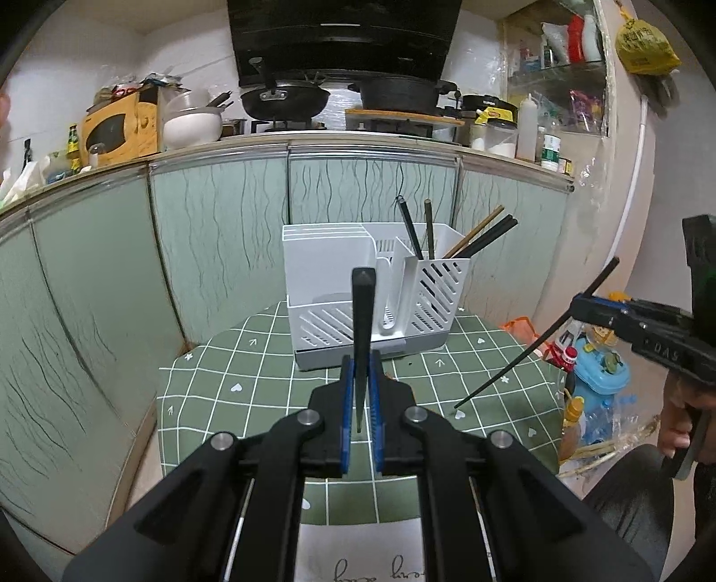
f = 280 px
| viewer distance to the green checked table at (251, 381) | 0.344 meters. |
| larger camera distance the white utensil rack at (397, 298) or the spot at (449, 79) | The spot at (449, 79). |
| depth reading for the spot at (530, 365) | 0.382 meters. |
| estimated depth of the spot at (385, 314) | 0.358 meters. |
| est. distance the white utensil rack at (397, 298) to the spot at (235, 228) | 0.564 meters. |
| distance camera to the spot at (577, 365) | 0.664 meters. |
| more remote of the spot at (218, 315) and the spot at (210, 125) | The spot at (218, 315). |
